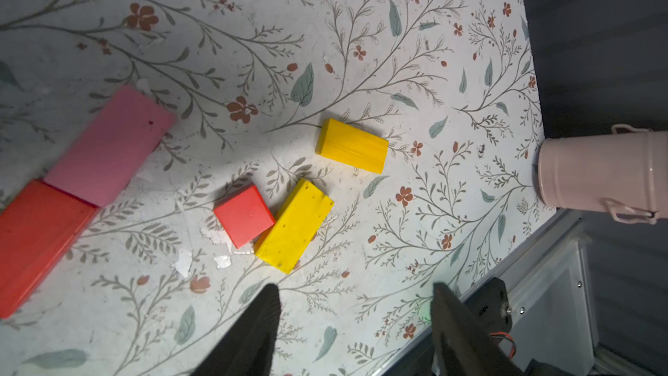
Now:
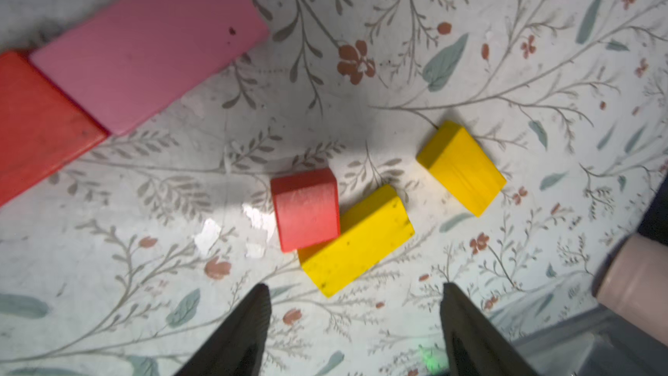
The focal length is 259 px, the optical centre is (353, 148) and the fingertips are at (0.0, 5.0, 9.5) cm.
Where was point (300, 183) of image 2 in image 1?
[234, 199]
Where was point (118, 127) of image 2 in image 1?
[101, 201]
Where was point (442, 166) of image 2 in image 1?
[329, 148]
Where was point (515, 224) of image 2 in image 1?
[427, 170]
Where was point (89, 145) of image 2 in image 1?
[87, 218]
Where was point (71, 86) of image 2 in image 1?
[69, 187]
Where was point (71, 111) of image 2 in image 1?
[72, 201]
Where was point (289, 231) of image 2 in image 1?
[236, 231]
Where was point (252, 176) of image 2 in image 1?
[200, 207]
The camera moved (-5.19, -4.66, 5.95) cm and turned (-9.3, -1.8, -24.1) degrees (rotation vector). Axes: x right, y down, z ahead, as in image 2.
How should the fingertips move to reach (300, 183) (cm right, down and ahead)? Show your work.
In image 1: (234, 199)
Lens distortion: small
Without the rotation = (234, 199) rotated by (9.3, 1.8, 24.1) degrees = (242, 107)
Shift in y = 107 − 183 = -76 px
Pixels from centre = 107 − 148 = -41 px
Depth = (focal length × move down − pixels from centre × move ahead) ÷ shift = (259 × (-4.66) − (-41) × 5.95) ÷ (-76) = (-1206.94 − (-243.95)) ÷ (-76) = -962.99 ÷ (-76) = 12.7 cm
Right of the camera = (x − centre x) × depth ÷ focal length = (300 − 353) × 12.7 ÷ 259 = -2.6 cm
Down from the camera = (y − centre y) × depth ÷ focal length = (183 − 148) × 12.7 ÷ 259 = 1.7 cm
From the fingertips = (right, down, depth) − fingertips = (-2.6, 1.7, 12.7) − (0.0, 5.0, 9.5) = (-2.6, -3.3, 3.2) cm
Would closing now pinch that exact spot? no
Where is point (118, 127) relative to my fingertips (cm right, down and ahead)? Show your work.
In image 1: (101, 201)
Lens distortion: small, but non-square pixels can throw off triangulation
Depth ≈ 8.3 cm
Right of the camera = (x − centre x) × depth ÷ focal length = (118 − 353) × 8.3 ÷ 259 = -7.5 cm
Down from the camera = (y − centre y) × depth ÷ focal length = (127 − 148) × 8.3 ÷ 259 = -0.7 cm
From the fingertips = (right, down, depth) − fingertips = (-7.5, -0.7, 8.3) − (0.0, 5.0, 9.5) = (-7.5, -5.7, -1.2) cm
Would closing now pinch that exact spot? no
